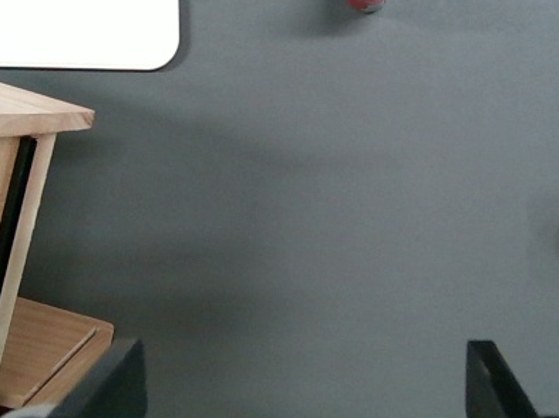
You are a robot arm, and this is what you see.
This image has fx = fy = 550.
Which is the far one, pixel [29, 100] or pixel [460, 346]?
pixel [460, 346]
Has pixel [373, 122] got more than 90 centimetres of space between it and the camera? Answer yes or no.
no
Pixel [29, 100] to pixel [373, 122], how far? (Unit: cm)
34 centimetres
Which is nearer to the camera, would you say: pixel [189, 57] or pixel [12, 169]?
pixel [12, 169]
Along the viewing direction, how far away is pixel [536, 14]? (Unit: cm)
55 centimetres
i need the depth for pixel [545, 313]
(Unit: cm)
63 centimetres
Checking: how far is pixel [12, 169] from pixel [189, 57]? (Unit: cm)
26 centimetres
